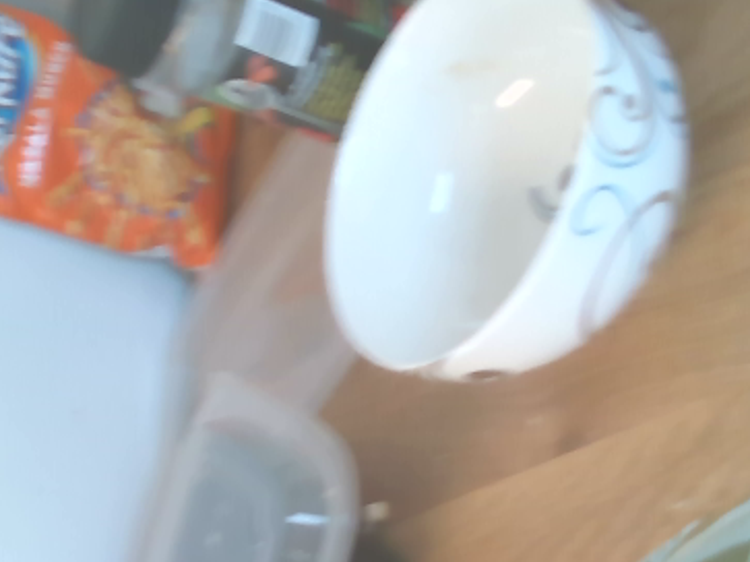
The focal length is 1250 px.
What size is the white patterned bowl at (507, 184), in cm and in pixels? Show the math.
Physical span ≈ 13.0 cm
Edge pixels: (393, 368), (609, 1)
Apparent span = √((609 − 393)² + (368 − 1)²) = 426 px
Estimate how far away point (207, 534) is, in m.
0.527
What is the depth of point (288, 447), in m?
0.500
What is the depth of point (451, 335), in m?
0.451
